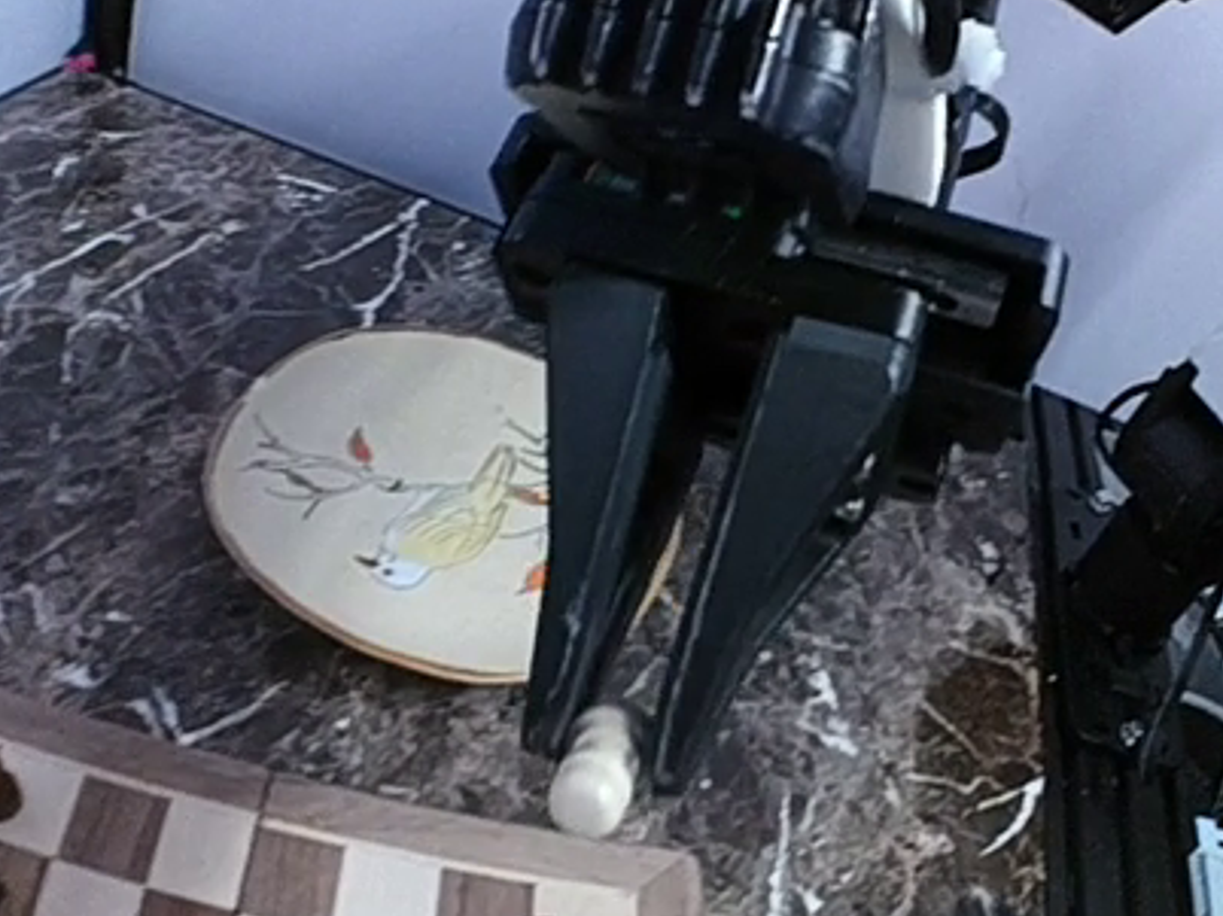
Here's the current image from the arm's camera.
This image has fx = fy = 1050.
- how wide the white pawn located at x=591, y=795 is? Answer in a sentence.
- The estimated width of the white pawn located at x=591, y=795 is 0.4 inches.
